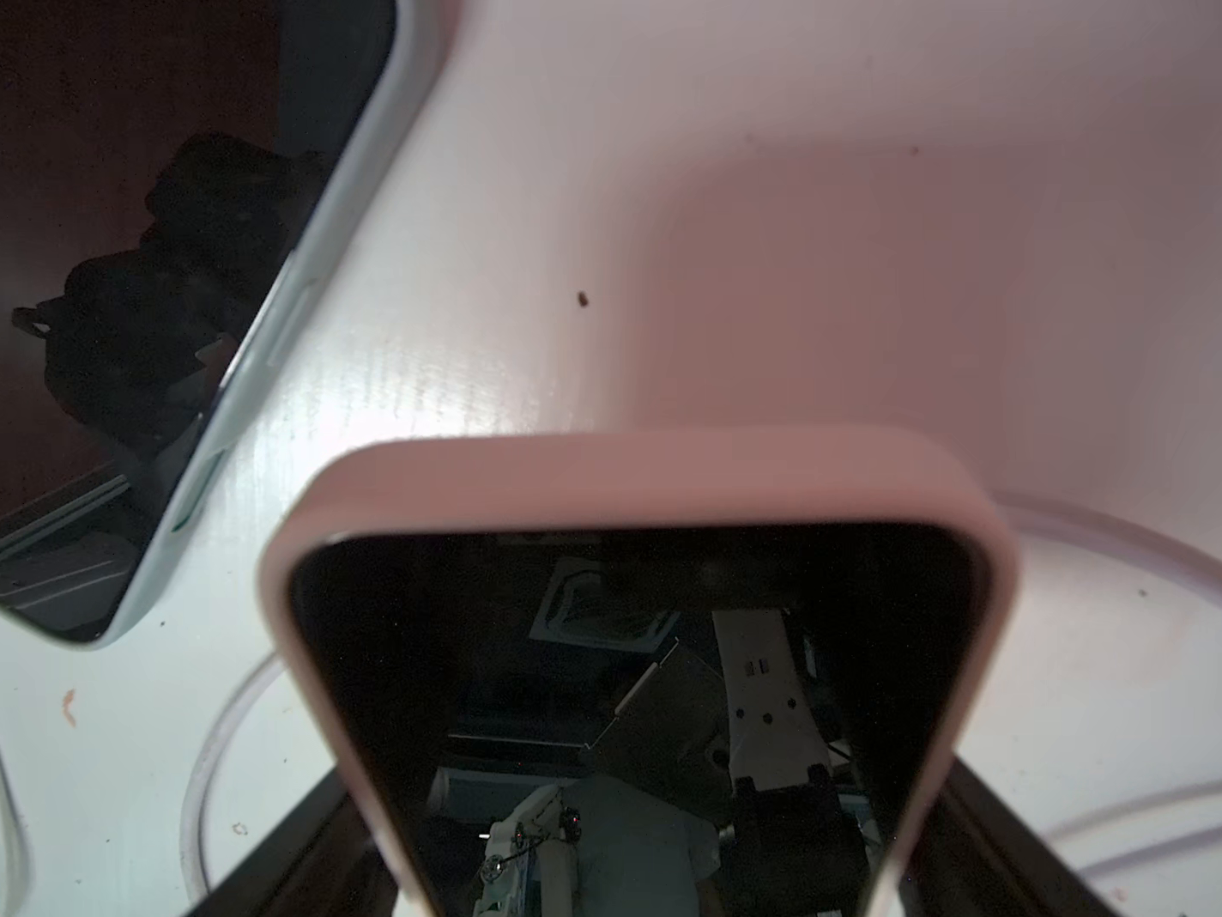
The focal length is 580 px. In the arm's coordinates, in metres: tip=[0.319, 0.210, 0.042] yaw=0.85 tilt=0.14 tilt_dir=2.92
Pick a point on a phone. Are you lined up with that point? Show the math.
Phone: at (143, 84)
Where the gripper would land: (652, 614)
Gap right in the image ≈ -0.077 m
Gap up in the image ≈ 0.094 m
Image right, in the arm's axes = (cos(yaw), sin(yaw)) = (cos(0.85), sin(0.85)) = (0.660, 0.751)
Image up, in the arm's axes = (-sin(yaw), cos(yaw)) = (-0.751, 0.660)
Move = gap right × image right + gap up × image up = -0.077 × (0.660, 0.751) + 0.094 × (-0.751, 0.660) = (-0.121, 0.004) m
New position = tip + move = (0.319, 0.210) + (-0.121, 0.004) = (0.198, 0.214) m
Length of the move = √((-0.121)² + 0.004²) = 0.121 m
Lined up (within 0.02 m)? 0.121 ≥ 0.02, so no
